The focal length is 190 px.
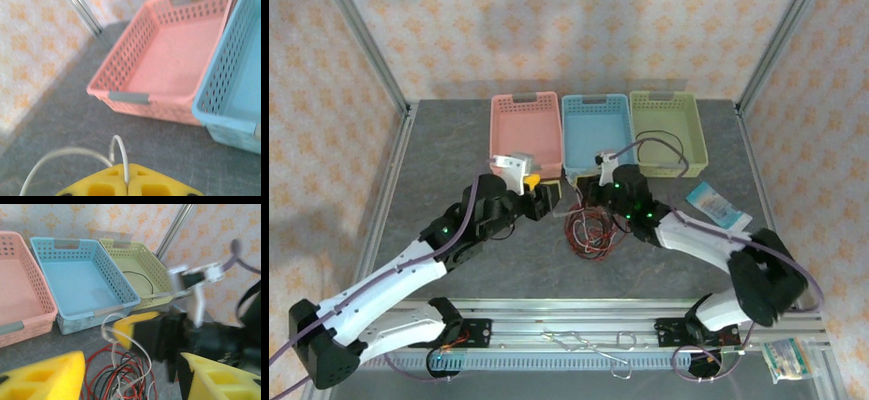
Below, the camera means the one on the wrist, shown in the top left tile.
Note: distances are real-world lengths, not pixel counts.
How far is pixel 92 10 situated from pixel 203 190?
71.4 cm

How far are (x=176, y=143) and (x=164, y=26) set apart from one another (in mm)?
328

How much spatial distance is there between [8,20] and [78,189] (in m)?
0.669

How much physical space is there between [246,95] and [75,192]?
28.5 centimetres

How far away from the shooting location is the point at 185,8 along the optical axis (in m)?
0.431

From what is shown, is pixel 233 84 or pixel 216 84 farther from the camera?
pixel 233 84

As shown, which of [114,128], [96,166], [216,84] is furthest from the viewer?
[114,128]

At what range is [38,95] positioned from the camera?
0.661 meters

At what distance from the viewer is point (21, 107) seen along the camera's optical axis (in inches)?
24.62

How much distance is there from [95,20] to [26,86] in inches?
14.49

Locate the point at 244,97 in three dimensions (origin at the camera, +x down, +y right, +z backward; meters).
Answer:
(-0.001, 0.167, -0.273)

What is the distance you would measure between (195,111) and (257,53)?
0.195 m

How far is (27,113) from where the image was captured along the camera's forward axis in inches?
25.28

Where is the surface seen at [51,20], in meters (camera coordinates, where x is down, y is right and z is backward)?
(-0.270, -0.279, -0.656)

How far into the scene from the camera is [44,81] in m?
0.670

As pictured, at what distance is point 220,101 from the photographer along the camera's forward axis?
26.3 cm

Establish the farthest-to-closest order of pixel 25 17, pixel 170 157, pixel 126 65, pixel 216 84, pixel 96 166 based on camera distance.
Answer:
1. pixel 25 17
2. pixel 126 65
3. pixel 96 166
4. pixel 170 157
5. pixel 216 84

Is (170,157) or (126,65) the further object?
(126,65)

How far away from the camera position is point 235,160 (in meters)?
0.232

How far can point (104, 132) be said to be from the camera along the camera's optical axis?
0.378 meters

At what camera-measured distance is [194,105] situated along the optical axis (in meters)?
0.210

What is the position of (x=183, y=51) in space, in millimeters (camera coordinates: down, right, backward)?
(-98, 114, -403)

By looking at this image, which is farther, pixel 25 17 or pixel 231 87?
pixel 25 17
